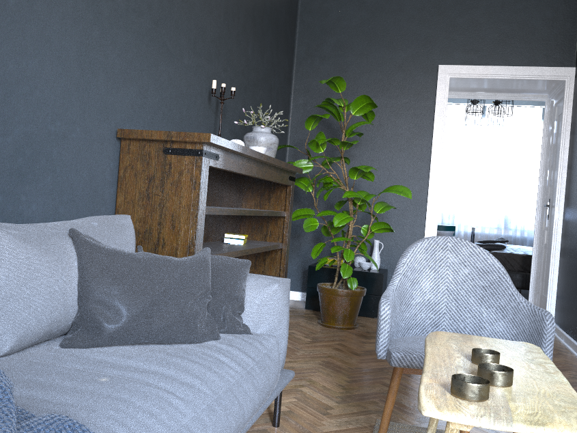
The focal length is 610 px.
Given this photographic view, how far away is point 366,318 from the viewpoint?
511cm

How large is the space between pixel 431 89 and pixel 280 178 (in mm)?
2251

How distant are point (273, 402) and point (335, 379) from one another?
562 millimetres

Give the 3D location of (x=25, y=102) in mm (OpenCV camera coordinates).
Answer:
(-931, -405, 2119)

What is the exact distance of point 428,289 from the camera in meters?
2.49

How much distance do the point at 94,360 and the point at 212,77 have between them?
254 centimetres

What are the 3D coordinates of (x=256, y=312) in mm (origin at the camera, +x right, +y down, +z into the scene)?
(-121, 361, 2282)

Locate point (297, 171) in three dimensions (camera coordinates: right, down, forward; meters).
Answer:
(0.06, -0.32, 4.30)

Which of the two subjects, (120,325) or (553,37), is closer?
(120,325)

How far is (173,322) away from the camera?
1843 millimetres

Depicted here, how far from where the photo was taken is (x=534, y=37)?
536 centimetres

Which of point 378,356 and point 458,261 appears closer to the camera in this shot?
point 378,356

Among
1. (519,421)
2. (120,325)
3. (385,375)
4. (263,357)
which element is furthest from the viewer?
(385,375)

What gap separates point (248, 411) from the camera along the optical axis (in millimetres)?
1711

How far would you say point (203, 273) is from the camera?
79.1 inches

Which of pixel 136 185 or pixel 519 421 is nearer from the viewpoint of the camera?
pixel 519 421

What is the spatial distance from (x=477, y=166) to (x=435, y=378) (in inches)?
373

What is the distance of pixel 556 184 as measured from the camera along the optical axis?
5.84 metres

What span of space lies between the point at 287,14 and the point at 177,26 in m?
2.42

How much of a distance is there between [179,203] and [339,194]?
322 cm

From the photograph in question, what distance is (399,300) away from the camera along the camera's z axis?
2393 millimetres

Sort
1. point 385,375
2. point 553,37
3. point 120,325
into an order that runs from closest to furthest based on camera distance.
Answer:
point 120,325 < point 385,375 < point 553,37

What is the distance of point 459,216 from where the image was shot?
983 centimetres
